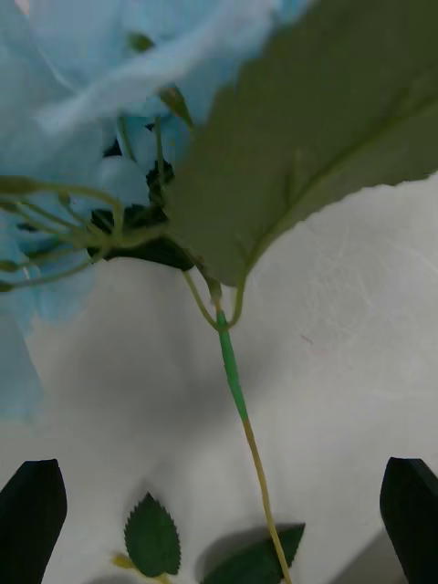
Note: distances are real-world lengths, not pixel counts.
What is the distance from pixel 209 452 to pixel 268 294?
3.26 inches

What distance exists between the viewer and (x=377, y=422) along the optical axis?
178mm

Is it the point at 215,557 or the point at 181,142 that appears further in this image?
the point at 215,557

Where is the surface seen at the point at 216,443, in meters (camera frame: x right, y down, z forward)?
(0.001, 0.074, 0.176)

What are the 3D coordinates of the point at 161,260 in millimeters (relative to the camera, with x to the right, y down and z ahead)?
(-25, -15, 166)

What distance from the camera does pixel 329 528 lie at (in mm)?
182

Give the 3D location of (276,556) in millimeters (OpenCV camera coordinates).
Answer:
(31, 131, 176)

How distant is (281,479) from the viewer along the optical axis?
0.179 meters

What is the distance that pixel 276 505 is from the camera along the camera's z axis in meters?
0.180

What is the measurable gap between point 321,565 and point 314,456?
0.195ft

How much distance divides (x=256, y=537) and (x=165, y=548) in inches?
1.85

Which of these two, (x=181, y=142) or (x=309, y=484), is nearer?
(x=181, y=142)

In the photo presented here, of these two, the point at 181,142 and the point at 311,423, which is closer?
the point at 181,142

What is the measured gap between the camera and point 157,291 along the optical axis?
0.168 metres

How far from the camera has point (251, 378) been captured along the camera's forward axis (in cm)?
17.4

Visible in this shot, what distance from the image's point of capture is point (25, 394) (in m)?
0.169

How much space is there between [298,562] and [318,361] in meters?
0.106

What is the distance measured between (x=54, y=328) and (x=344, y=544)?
0.600 ft

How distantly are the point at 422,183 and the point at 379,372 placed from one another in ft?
0.306

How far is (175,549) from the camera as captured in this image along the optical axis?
167mm

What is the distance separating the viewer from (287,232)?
167 millimetres
